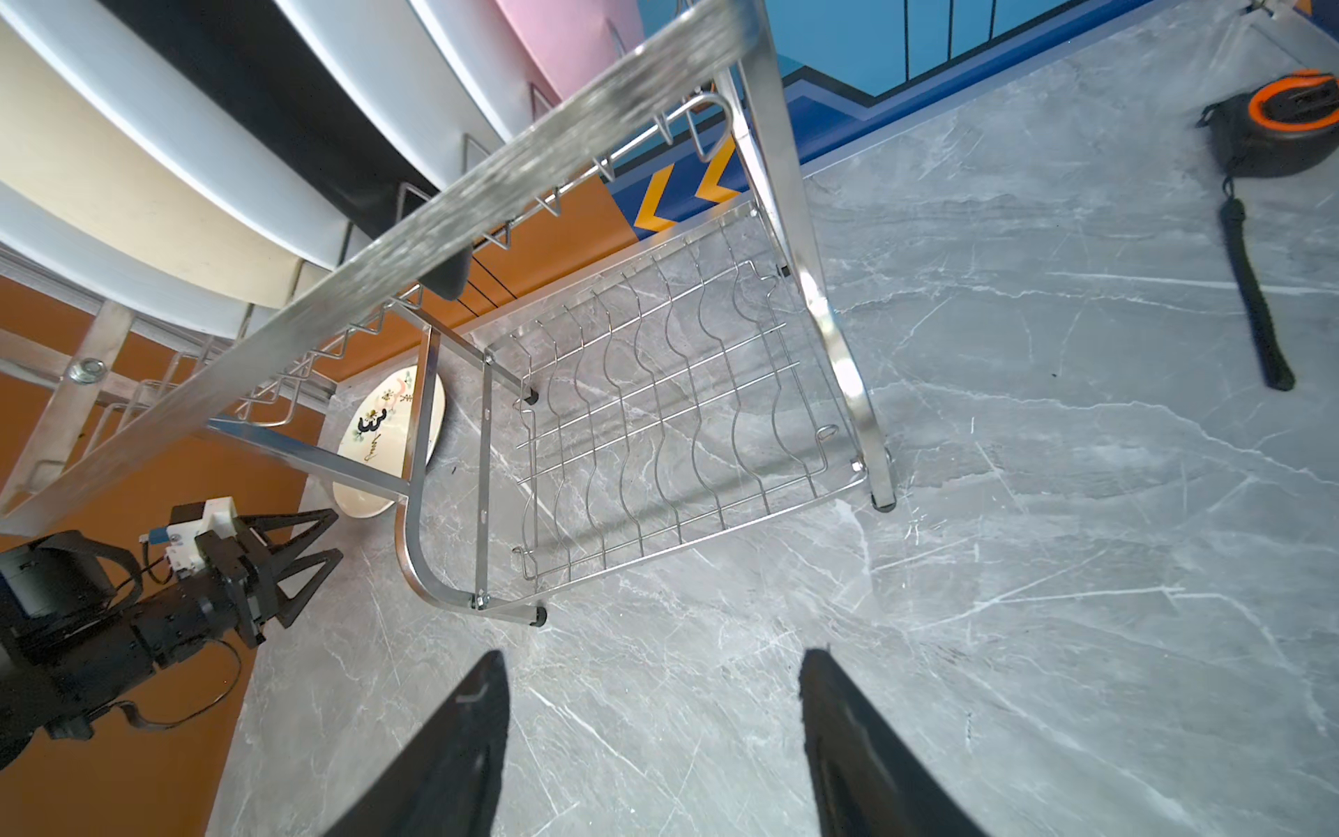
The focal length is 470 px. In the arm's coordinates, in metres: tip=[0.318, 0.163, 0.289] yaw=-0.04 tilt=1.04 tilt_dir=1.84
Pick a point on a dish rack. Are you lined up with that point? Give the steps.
Dish rack: pixel (685, 420)
Where the gripper would land, going straight down: (843, 676)
Error right in the picture ≈ -0.104 m
Error up in the picture ≈ 0.202 m
Picture right, in the arm's axes = (cos(yaw), sin(yaw)) = (cos(-0.04), sin(-0.04)) = (0.999, -0.040)
Picture up, in the arm's axes = (-sin(yaw), cos(yaw)) = (0.040, 0.999)
Move = error right * picture right + error up * picture up = -0.104 * (0.999, -0.040) + 0.202 * (0.040, 0.999) = (-0.096, 0.206) m
Target = tip + move = (0.318, 0.163) + (-0.096, 0.206) = (0.222, 0.369) m
Length of the move = sqrt((-0.096)^2 + 0.206^2) = 0.227 m
Lined up (within 0.02 m)? 0.227 >= 0.02, so no
